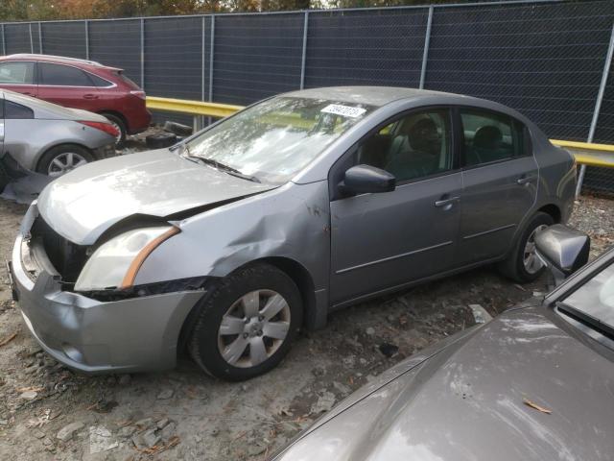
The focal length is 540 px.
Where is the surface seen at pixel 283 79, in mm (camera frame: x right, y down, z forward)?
(-479, -3078, 10914)

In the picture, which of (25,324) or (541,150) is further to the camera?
(541,150)

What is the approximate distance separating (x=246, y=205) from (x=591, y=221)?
218 inches

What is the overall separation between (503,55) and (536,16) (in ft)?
2.25

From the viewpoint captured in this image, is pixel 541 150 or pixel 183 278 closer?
pixel 183 278

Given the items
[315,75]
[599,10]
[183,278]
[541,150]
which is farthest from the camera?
[315,75]

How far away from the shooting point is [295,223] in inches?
118

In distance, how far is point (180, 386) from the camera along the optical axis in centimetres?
302

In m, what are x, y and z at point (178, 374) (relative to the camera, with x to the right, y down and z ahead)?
(-0.75, 0.83, 3.12)

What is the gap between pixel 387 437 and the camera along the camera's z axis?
1.48 metres

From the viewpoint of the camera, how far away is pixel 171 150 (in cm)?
410

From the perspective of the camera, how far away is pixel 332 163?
3186mm

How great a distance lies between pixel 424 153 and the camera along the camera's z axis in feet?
12.1

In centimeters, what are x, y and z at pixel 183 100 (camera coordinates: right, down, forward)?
(-276, -291, 1201)

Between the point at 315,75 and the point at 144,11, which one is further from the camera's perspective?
the point at 144,11

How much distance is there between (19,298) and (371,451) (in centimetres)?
235

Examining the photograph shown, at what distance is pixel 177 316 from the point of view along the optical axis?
2670mm

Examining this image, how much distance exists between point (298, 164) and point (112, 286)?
1302 millimetres

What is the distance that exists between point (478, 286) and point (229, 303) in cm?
260

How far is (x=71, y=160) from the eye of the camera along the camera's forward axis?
21.0 ft

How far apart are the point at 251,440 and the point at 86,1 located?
2529cm

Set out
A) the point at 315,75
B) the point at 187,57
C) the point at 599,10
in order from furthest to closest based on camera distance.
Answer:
the point at 187,57
the point at 315,75
the point at 599,10

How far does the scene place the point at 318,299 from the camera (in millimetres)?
3219
